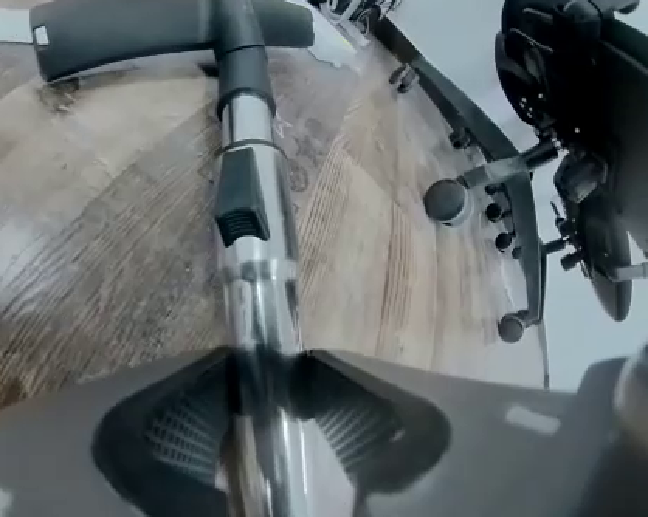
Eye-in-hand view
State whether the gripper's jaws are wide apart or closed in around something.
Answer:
Closed in around something
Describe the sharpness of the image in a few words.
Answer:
Somewhat soft and blurry
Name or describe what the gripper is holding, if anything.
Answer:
A shiny metal vacuum cleaner pipe
What's the depth to the spot at (256,299)?
Answer:
9.5 centimeters
